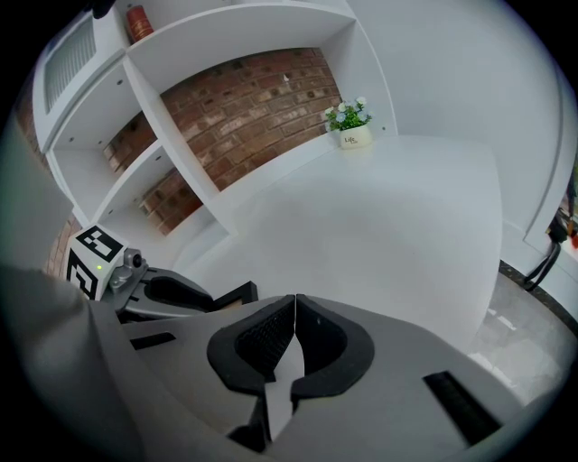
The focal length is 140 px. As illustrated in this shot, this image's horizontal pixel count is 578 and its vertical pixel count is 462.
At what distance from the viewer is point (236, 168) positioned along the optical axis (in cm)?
49.4

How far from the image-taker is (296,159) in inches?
20.01

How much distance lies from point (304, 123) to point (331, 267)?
0.66m

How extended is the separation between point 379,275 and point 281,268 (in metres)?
0.12

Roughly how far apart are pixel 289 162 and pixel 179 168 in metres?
0.39

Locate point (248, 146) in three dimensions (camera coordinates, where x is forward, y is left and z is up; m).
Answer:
(0.481, 0.188, 0.339)

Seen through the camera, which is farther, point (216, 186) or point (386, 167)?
point (216, 186)

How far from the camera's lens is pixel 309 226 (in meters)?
0.22

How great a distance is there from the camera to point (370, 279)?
4.74 inches

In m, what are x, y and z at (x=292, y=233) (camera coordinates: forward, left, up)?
(0.224, 0.006, -0.004)

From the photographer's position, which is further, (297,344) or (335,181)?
(335,181)

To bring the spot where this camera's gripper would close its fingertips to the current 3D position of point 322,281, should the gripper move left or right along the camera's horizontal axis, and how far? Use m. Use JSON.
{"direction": "right", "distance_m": 0.036}

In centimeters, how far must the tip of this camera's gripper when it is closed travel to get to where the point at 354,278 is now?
7.0

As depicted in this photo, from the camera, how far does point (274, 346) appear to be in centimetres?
7.5

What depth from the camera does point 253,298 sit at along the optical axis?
5.68 inches

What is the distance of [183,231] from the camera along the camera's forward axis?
41.9cm

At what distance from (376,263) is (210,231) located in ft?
1.39

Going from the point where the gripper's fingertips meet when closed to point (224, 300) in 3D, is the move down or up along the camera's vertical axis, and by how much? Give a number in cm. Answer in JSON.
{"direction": "down", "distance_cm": 3.6}

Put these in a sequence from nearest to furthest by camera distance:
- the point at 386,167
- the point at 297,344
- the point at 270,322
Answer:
the point at 270,322 → the point at 297,344 → the point at 386,167

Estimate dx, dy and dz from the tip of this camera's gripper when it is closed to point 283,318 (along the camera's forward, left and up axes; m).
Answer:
(-0.021, 0.002, -0.008)

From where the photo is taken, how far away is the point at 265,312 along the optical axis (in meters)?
0.08

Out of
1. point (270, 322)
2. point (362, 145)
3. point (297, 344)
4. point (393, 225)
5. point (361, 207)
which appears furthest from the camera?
point (362, 145)

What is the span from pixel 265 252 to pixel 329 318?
160 millimetres

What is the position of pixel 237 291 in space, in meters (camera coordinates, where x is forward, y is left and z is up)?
(0.156, 0.074, -0.077)

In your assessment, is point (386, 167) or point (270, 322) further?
point (386, 167)

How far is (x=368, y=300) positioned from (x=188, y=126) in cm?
67.7

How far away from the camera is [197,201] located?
47.3 cm
